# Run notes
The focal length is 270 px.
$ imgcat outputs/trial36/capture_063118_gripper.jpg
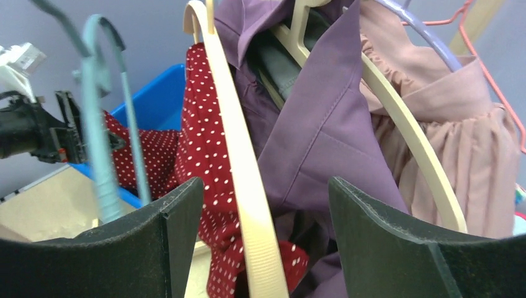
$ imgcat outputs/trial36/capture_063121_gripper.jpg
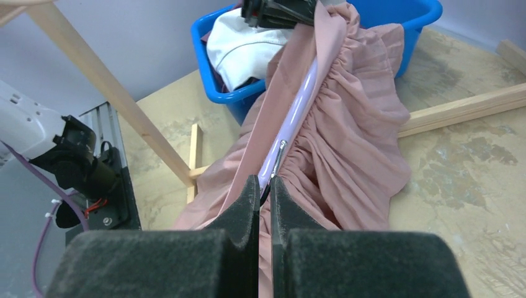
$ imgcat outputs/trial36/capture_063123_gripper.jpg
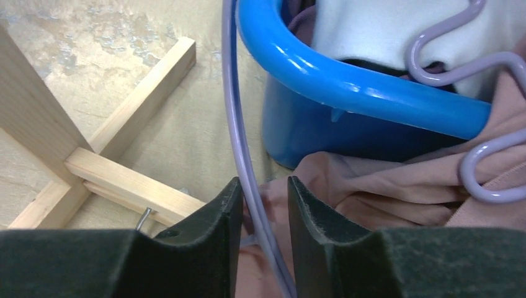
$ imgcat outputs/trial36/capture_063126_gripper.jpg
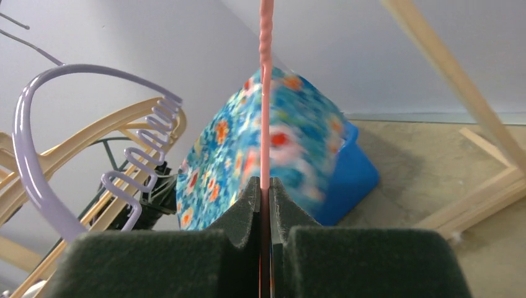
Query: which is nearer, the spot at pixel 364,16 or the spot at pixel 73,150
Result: The spot at pixel 73,150.
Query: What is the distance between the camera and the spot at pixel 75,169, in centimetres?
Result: About 77.1 centimetres.
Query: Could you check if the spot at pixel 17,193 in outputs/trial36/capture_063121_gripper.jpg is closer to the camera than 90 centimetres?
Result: Yes.
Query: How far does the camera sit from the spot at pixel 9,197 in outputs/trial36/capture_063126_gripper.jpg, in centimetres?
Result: About 31.0 centimetres.
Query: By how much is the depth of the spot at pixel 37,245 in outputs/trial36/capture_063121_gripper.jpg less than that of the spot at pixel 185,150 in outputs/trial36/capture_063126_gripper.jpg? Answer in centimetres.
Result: 38.2 centimetres.
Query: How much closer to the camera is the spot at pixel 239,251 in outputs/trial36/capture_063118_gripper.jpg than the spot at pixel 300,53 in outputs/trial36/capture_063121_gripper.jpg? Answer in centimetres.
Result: 7.9 centimetres.
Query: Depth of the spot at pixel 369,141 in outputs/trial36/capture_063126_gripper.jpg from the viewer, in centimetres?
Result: About 65.0 centimetres.
